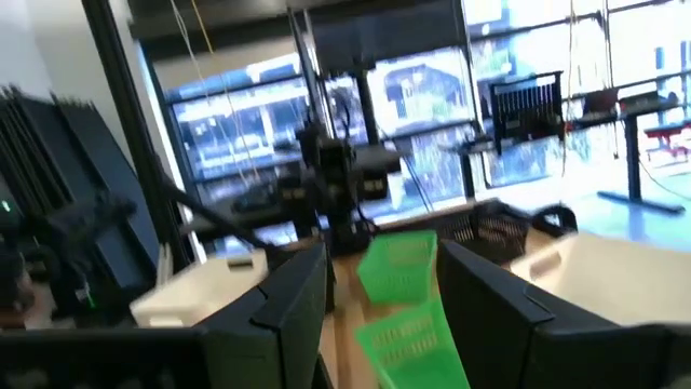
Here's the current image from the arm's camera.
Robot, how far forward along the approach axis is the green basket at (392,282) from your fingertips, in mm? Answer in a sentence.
In the pointing direction, the distance still to close between the jaws and the green basket at (392,282) is 346 millimeters.
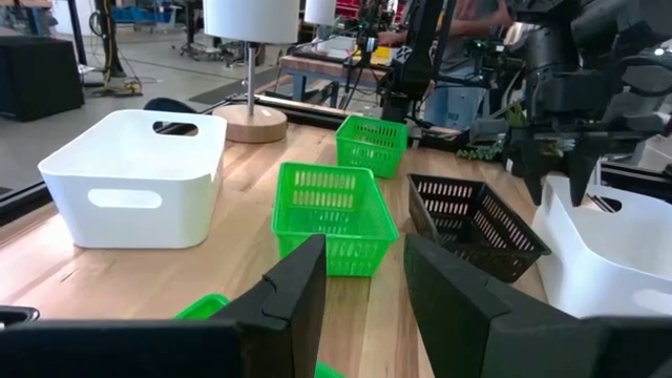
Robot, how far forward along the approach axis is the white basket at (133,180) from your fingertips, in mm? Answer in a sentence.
In the pointing direction, the distance still to close between the jaws and the white basket at (133,180) is 180 millimeters.
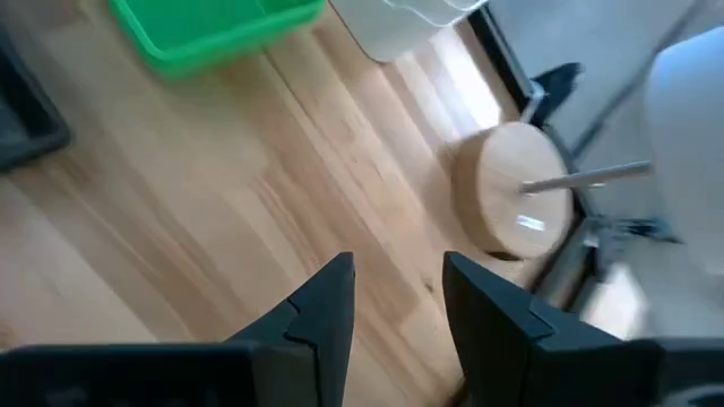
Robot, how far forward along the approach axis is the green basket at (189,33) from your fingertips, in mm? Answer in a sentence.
In the pointing direction, the distance still to close between the jaws and the green basket at (189,33) is 183 millimeters.
